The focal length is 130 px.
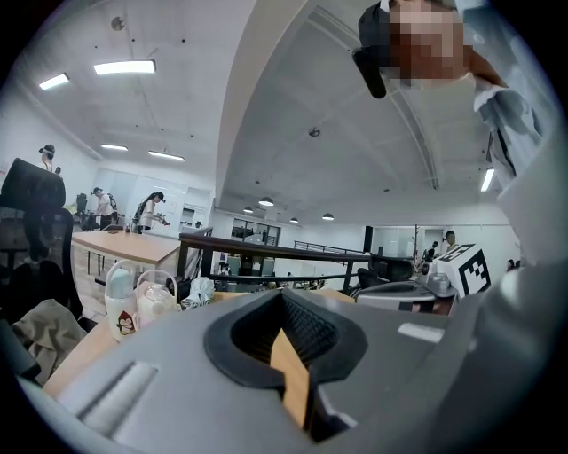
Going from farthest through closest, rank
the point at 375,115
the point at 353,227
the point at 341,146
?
the point at 353,227 > the point at 341,146 > the point at 375,115

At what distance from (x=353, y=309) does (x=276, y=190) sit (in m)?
5.757

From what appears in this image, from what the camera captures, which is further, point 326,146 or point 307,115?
point 326,146

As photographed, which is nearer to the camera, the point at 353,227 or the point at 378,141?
the point at 378,141

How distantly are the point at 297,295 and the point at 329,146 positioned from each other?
3.785 m

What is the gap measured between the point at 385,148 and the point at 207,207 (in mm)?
6041

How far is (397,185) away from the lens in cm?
384.5

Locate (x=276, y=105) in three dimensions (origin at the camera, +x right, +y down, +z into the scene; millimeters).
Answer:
(-66, -2315, 2148)

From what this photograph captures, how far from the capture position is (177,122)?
267.7 cm

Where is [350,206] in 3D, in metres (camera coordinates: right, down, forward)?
(3.078, -0.730, 5.441)

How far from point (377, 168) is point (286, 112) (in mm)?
3087

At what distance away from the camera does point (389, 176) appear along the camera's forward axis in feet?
11.657

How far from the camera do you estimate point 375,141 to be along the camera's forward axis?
244.6cm

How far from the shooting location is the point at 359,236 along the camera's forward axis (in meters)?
5.613

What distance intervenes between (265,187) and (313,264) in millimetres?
4167

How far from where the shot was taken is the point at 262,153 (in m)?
3.737

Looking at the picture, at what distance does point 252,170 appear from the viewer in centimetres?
470.4

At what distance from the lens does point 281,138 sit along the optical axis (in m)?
3.065

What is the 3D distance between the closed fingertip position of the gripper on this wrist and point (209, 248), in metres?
0.763

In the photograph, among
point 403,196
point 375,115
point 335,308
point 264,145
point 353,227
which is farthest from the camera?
point 353,227

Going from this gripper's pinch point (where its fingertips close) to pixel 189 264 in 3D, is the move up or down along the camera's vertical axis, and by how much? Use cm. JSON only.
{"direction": "down", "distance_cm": 26.9}

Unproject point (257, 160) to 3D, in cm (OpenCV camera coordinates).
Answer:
(-71.0, -203.3, 406.2)

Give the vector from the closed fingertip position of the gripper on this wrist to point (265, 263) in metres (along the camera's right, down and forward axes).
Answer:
(-0.833, 2.365, 7.520)

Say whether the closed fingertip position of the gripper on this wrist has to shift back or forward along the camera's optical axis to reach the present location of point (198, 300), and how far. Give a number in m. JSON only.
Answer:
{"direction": "forward", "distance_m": 0.270}

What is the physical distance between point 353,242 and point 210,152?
6.977 meters

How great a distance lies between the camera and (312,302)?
0.256 feet
